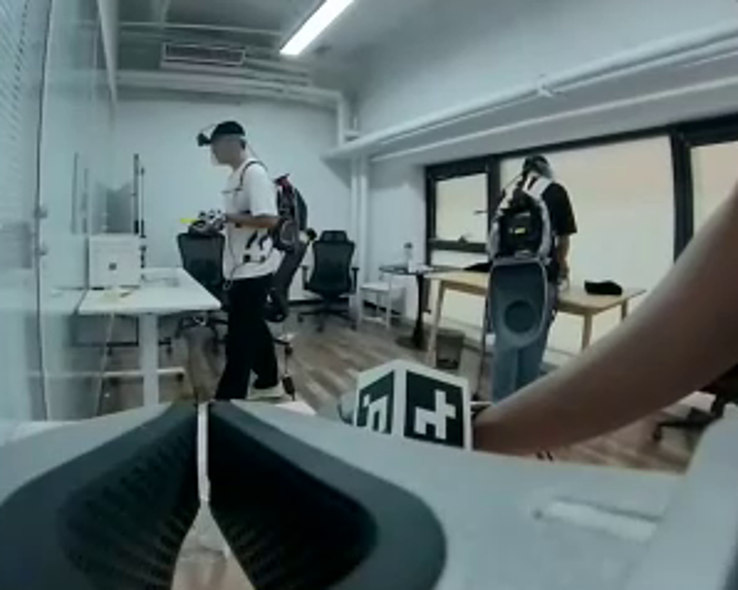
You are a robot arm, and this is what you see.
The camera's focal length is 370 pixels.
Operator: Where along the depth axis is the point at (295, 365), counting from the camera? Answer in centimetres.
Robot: 335.6
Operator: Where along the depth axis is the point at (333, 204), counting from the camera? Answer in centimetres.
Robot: 496.1
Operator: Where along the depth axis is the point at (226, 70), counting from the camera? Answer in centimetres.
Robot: 352.4
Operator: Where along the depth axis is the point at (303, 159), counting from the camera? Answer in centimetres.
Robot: 461.5
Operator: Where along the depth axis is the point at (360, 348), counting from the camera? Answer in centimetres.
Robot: 396.4
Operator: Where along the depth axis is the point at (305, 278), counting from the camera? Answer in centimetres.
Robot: 467.5
